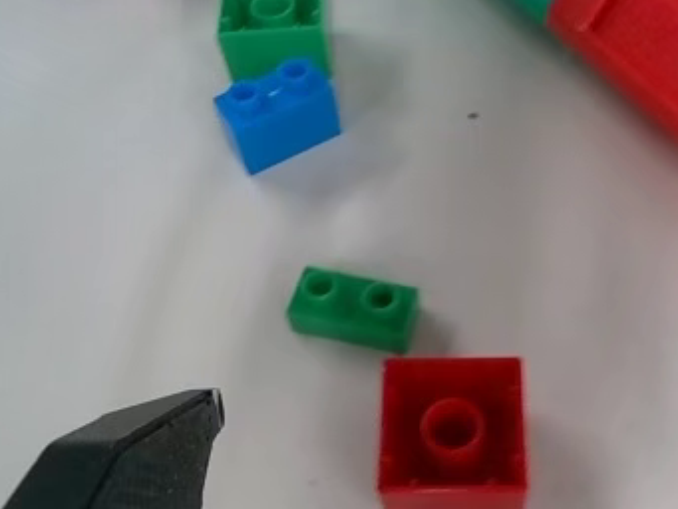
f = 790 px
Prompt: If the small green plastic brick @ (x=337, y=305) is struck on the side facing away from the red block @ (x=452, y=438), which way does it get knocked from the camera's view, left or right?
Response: Right.

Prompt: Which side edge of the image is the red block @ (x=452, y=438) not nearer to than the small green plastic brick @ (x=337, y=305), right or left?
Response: Left.

